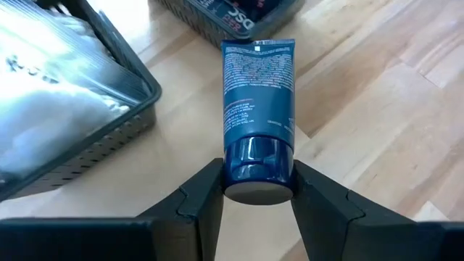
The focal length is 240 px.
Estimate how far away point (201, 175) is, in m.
0.086
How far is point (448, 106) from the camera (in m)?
0.195
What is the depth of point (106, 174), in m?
0.173
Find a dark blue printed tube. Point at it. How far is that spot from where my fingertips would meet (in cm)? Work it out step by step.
Where the fingertips would meet: pixel (255, 173), depth ≈ 11.0 cm
Dark blue printed tube: pixel (258, 69), depth ≈ 10.2 cm
Forward = object depth - fingertip depth = 10.2 - 11.0 = -0.8 cm
Right of the fingertips ≈ 0.1 cm
Down from the fingertips ≈ -4.7 cm
Total distance = √(forward² + right² + down²) = √((-0.8)² + 0.1² + (-4.7)²) = 4.8 cm
